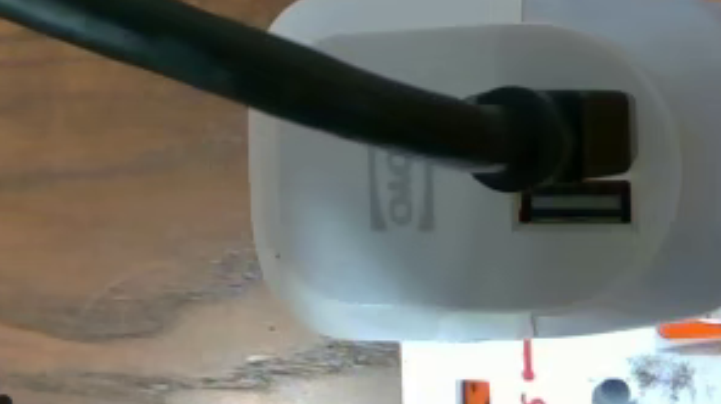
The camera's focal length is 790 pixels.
> Let me know the depth of pixel (673, 96). [cm]
I'd say 9.1 cm.
> How far away does pixel (678, 103) sit from the point where this was shot (cm)?
The depth is 9.1 cm.
> Less than 20 cm between the lens and pixel (347, 176)? True or false?
true
> Which of pixel (28, 273) and pixel (537, 174) is at the greater distance from the camera?
That's pixel (28, 273).
